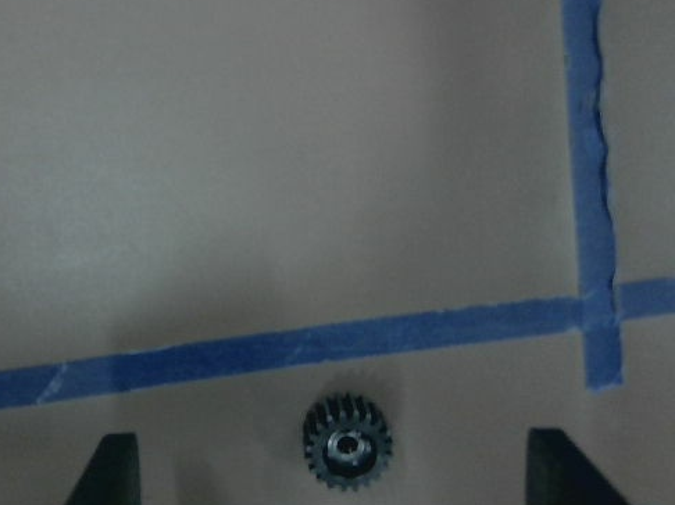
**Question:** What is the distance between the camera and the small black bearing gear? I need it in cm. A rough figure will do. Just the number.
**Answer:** 16

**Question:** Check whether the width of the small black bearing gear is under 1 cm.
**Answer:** No.

